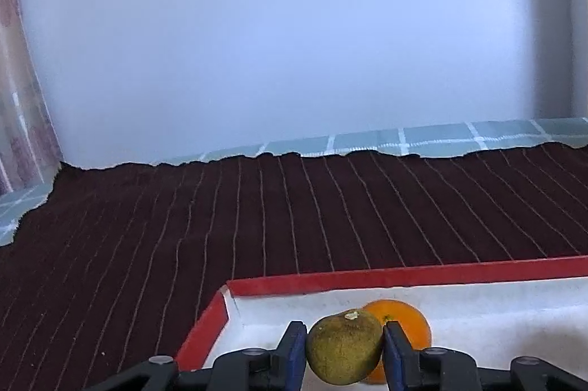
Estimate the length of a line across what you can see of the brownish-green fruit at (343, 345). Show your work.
Real size: about 2.6 cm
Edges: (343, 311), (343, 385)
Size in the image = 385 - 311 = 74 px
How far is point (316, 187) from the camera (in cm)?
39.7
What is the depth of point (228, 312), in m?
0.227
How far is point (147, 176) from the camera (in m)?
0.506
